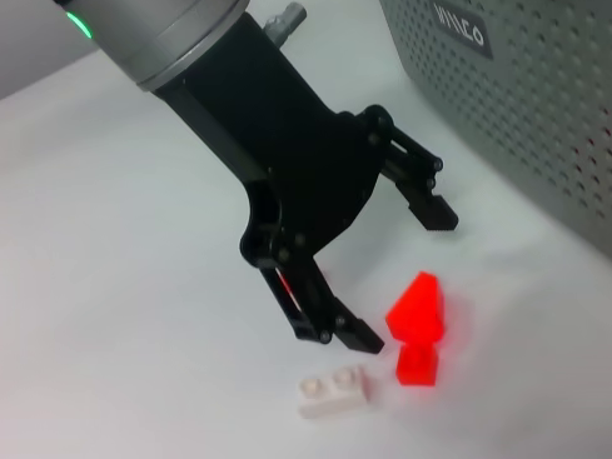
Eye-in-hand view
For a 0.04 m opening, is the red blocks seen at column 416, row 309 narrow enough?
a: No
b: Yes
b
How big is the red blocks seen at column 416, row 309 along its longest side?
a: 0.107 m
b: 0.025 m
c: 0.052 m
c
